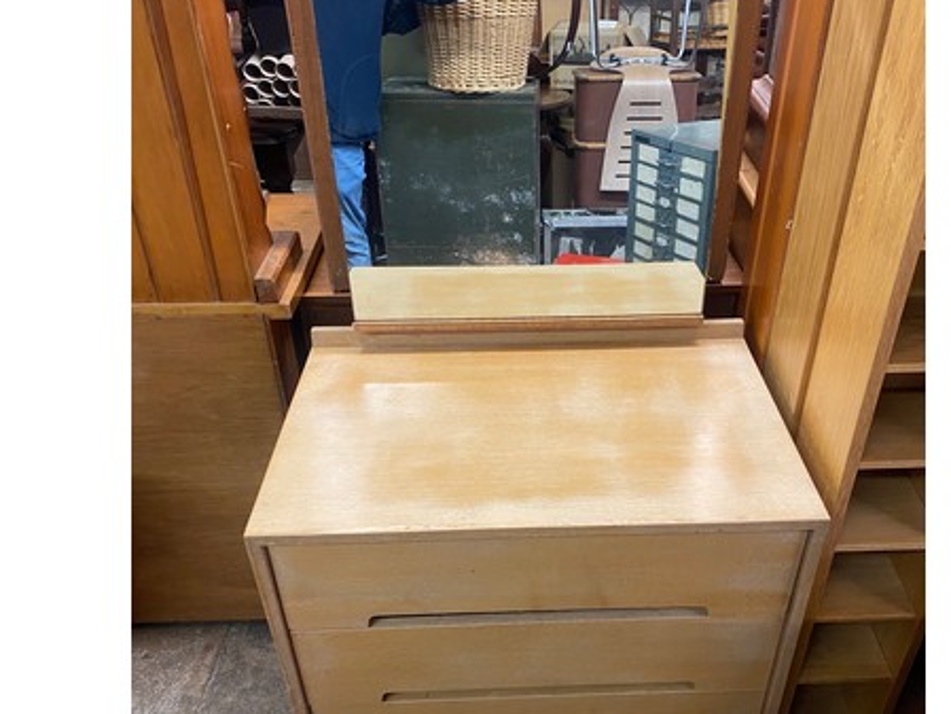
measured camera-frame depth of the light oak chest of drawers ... 1.43 m
